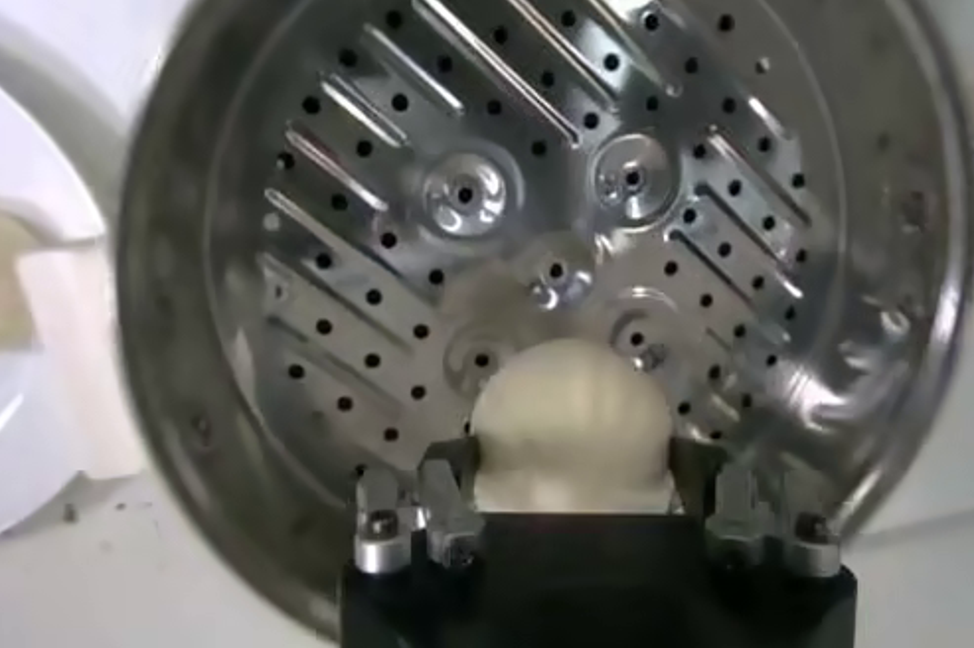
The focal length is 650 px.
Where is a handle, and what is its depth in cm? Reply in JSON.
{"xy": [66, 275], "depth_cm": 19.8}
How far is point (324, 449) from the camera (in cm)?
27.5
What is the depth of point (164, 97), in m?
0.18
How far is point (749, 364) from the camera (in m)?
0.31
